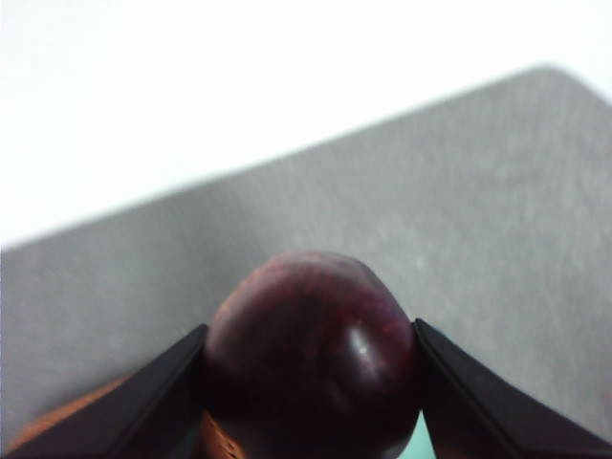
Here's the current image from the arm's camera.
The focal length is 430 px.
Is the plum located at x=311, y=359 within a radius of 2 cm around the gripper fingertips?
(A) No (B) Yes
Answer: (A) No
